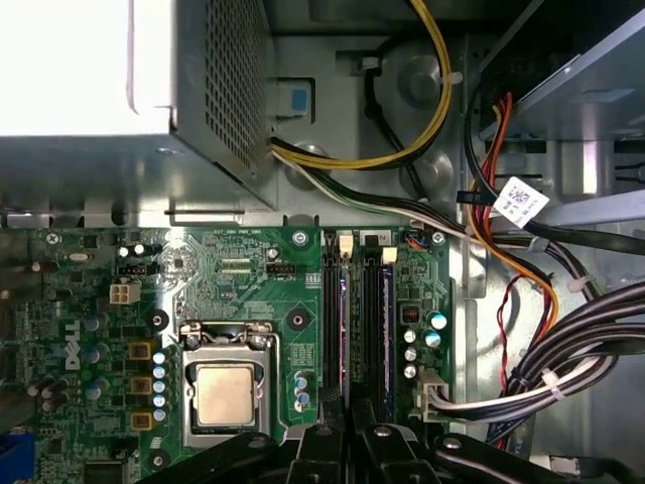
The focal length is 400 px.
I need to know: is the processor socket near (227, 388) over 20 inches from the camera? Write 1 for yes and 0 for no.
0
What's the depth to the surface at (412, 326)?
8.0 inches
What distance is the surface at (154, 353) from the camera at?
8.2 inches
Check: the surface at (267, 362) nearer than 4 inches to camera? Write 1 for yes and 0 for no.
0
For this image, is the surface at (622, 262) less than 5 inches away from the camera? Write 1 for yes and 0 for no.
0
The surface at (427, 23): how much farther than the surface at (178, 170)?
2.2 inches
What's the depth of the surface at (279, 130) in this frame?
8.8 inches
